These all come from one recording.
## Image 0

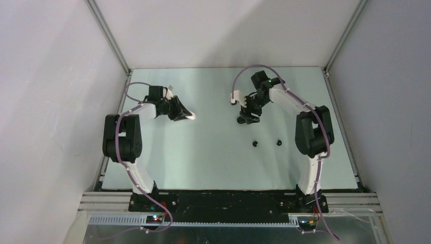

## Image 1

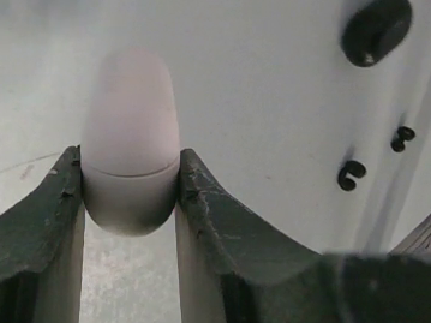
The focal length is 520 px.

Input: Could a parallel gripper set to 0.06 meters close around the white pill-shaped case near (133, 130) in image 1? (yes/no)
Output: yes
